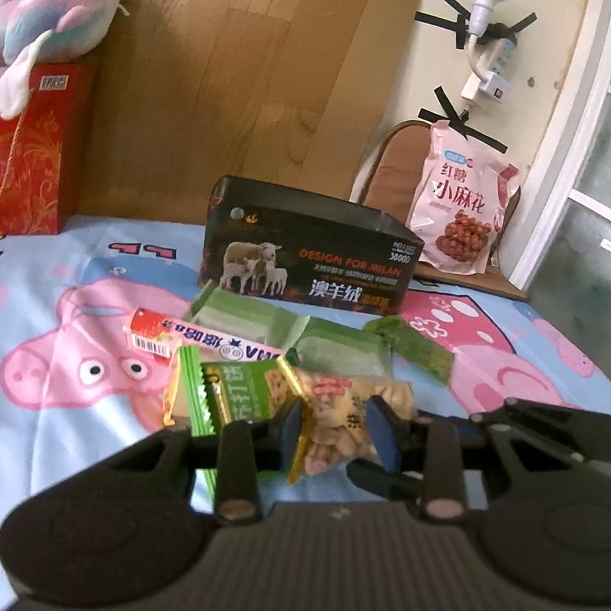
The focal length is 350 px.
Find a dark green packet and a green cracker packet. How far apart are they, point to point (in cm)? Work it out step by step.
Dark green packet: pixel (412, 348), depth: about 30.1 cm
Green cracker packet: pixel (238, 390), depth: about 15.0 cm
Gap across the image: about 10.9 cm
Depth gap = 30.1 - 15.0 = 15.1 cm
Distance = sqrt(gap across the image^2 + depth gap^2) = sqrt(10.9^2 + 15.1^2) = 18.6 cm
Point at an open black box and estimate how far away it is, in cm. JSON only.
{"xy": [309, 263], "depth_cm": 30.3}
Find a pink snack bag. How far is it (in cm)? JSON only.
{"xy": [464, 212], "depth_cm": 50.3}
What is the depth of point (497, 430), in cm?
8.8
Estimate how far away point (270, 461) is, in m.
0.093
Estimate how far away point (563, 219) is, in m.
0.604
